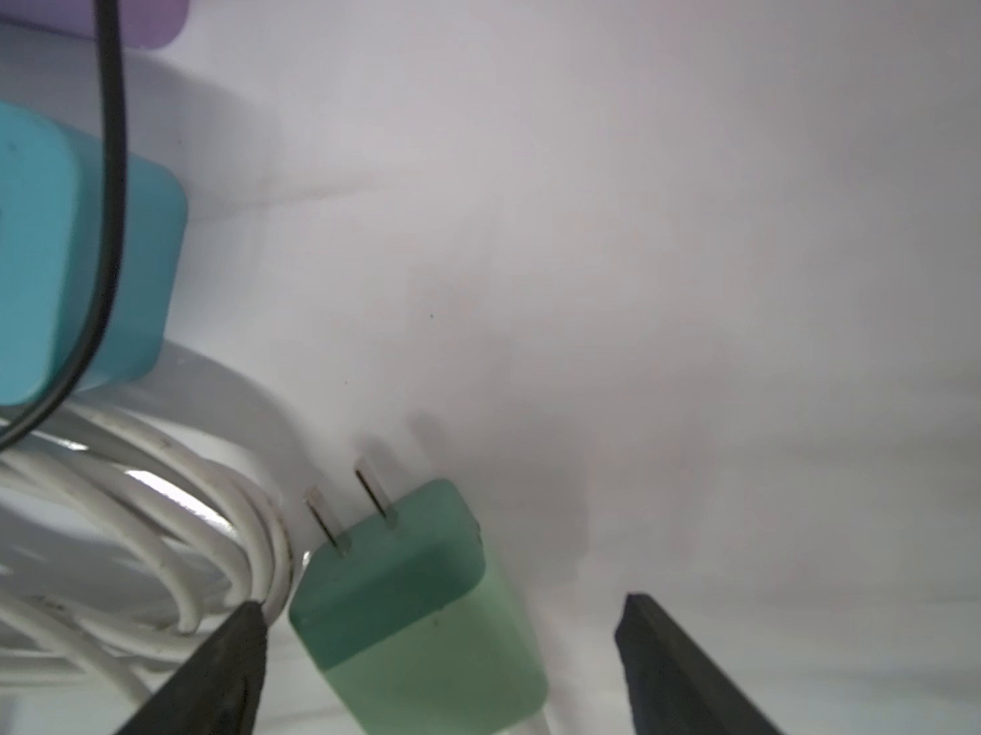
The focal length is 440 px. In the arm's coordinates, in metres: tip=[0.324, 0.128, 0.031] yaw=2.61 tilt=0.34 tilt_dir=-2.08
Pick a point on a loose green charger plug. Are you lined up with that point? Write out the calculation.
Loose green charger plug: pixel (417, 633)
Where the gripper would land: (435, 634)
Error right in the image ~ -0.004 m
Error up in the image ~ 0.008 m
Image right, in the arm's axes = (cos(yaw), sin(yaw)) = (cos(2.61), sin(2.61)) = (-0.862, 0.507)
Image up, in the arm's axes = (-sin(yaw), cos(yaw)) = (-0.507, -0.862)
Move = error right * image right + error up * image up = -0.004 * (-0.862, 0.507) + 0.008 * (-0.507, -0.862) = (-0.001, -0.009) m
Goal = tip + move = (0.324, 0.128) + (-0.001, -0.009) = (0.323, 0.119) m
Distance to move = sqrt((-0.001)**2 + (-0.009)**2) = 0.009 m
Lined up (within 0.02 m)? 0.009 < 0.02, so yes
